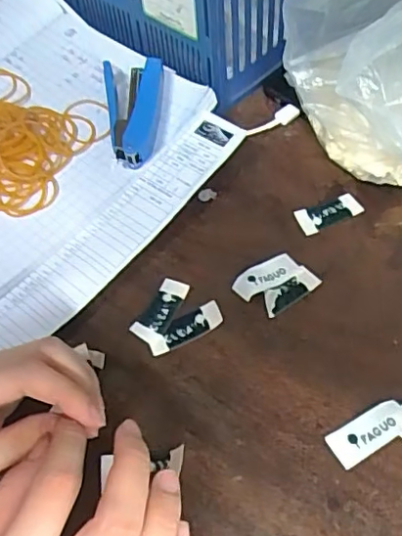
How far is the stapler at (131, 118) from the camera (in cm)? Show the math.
Edges: (132, 68), (138, 168)
Physical size ≈ 7.3 cm
Apparent size = sqrt((138 - 132)^2 + (168 - 68)^2) = 100 px
Focal length ≈ 580 px
Depth = focal length * physical size / apparent size = 580 * 7.3 / 100 = 42.3 cm
